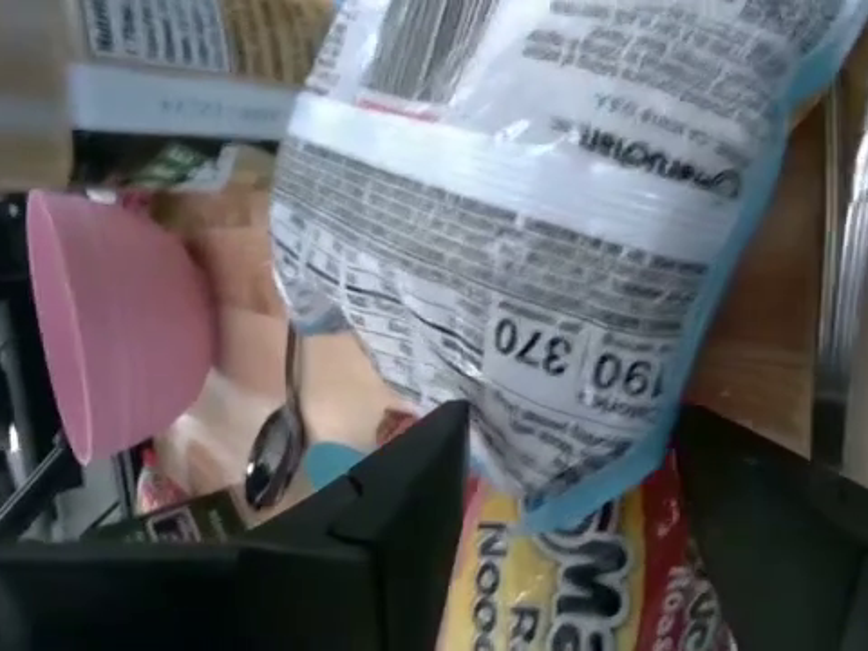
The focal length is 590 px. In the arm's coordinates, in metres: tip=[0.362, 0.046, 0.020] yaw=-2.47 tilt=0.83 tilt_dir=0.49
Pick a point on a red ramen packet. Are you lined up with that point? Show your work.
Red ramen packet: pixel (590, 586)
Going straight down, the gripper lands at: (578, 428)
Error right in the picture ≈ 0.007 m
Error up in the picture ≈ -0.028 m
Picture right, in the arm's axes = (cos(yaw), sin(yaw)) = (cos(-2.47), sin(-2.47)) = (-0.783, -0.622)
Picture up, in the arm's axes = (-sin(yaw), cos(yaw)) = (0.622, -0.783)
Move = error right × picture right + error up × picture up = 0.007 × (-0.783, -0.622) + (-0.028) × (0.622, -0.783) = (-0.023, 0.018) m
Goal = tip + move = (0.362, 0.046) + (-0.023, 0.018) = (0.339, 0.064) m
Distance to move = √((-0.023)² + 0.018²) = 0.029 m
Lined up (within 0.02 m)? 0.029 ≥ 0.02, so no
